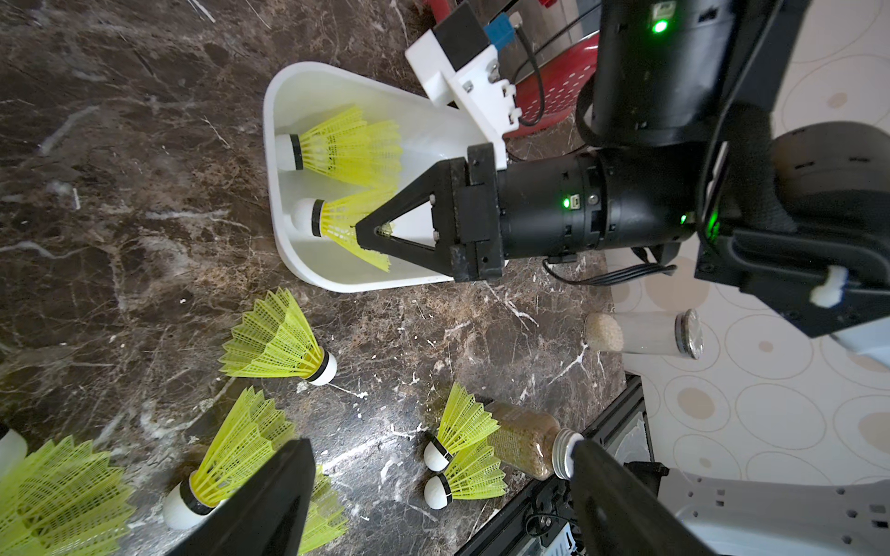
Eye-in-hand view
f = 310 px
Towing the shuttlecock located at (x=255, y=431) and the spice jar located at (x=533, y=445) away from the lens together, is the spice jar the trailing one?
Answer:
No.
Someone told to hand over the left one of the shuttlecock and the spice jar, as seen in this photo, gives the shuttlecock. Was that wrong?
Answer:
No.
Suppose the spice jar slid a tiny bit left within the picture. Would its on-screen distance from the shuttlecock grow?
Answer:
No.
